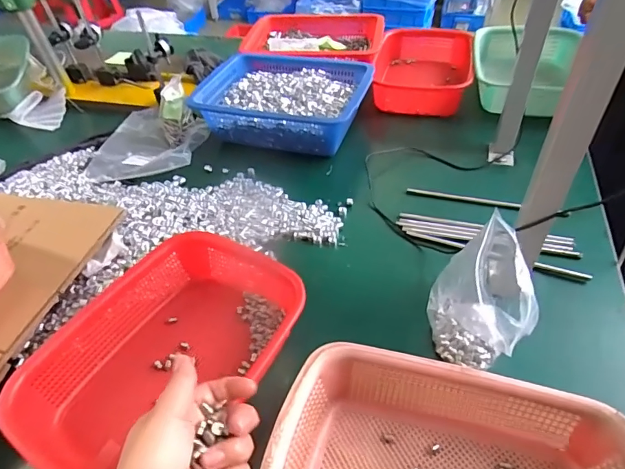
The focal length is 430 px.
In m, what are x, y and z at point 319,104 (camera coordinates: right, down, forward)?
(0.013, -0.240, 0.802)

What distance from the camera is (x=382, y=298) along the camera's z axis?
572 millimetres

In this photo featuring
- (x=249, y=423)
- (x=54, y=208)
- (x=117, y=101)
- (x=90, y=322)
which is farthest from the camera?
(x=117, y=101)

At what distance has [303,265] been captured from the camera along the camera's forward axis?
627 millimetres

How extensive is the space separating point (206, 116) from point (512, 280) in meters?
0.627

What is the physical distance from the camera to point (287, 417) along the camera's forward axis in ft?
1.239

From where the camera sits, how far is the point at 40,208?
2.211 ft

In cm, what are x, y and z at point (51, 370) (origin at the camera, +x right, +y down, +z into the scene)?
(-27.4, 14.3, 45.7)

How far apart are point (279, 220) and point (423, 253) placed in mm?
222

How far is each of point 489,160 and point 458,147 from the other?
7.0 centimetres

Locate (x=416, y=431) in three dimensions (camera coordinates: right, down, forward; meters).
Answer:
(0.104, 0.197, 0.435)

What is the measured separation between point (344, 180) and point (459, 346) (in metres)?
0.361

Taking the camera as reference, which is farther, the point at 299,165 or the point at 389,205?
the point at 299,165

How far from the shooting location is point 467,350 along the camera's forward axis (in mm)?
487

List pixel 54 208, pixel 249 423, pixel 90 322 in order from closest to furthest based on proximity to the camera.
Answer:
pixel 249 423 → pixel 90 322 → pixel 54 208

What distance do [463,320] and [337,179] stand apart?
390mm

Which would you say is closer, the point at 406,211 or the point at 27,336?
the point at 27,336

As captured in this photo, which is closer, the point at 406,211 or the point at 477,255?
the point at 477,255

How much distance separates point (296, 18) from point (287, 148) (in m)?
0.528

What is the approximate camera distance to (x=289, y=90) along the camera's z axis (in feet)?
2.802

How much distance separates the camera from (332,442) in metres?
0.428

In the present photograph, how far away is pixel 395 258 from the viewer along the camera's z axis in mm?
611

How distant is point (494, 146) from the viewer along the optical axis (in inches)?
30.72
